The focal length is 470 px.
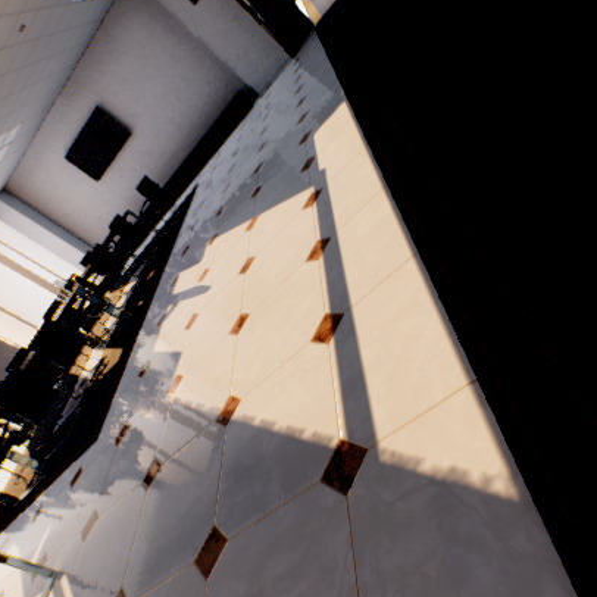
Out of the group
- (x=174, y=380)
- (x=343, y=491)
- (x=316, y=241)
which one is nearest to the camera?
(x=343, y=491)

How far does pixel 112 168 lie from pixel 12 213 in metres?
2.52

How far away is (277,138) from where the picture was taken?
5.73 meters

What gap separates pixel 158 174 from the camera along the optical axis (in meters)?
10.6

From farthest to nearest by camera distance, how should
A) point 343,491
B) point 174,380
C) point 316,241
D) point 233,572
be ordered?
point 174,380 > point 316,241 > point 233,572 > point 343,491

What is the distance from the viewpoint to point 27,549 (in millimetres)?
3941

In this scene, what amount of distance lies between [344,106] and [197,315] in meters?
2.25

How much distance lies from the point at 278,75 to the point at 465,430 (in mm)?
9170

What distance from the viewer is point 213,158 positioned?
31.9 feet

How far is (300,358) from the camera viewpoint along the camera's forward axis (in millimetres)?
2235

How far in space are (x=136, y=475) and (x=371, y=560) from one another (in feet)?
7.06

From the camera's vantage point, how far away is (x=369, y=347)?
1859 millimetres

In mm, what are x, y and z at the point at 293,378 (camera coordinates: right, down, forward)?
(-23, 373, 2177)

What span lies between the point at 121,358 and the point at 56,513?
1.88 m

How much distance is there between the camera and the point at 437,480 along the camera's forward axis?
1.27 metres

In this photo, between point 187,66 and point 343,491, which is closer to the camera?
point 343,491

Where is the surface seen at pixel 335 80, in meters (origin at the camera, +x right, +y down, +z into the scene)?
(0.40, -2.34, 5.09)

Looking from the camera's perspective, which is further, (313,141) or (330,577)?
(313,141)

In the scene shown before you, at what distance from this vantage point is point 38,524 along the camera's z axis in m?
4.10

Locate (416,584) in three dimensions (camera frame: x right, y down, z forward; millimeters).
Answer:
(292, 706, 1148)

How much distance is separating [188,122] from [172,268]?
5096 millimetres

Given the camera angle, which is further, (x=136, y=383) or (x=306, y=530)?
(x=136, y=383)

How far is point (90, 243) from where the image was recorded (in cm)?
1156
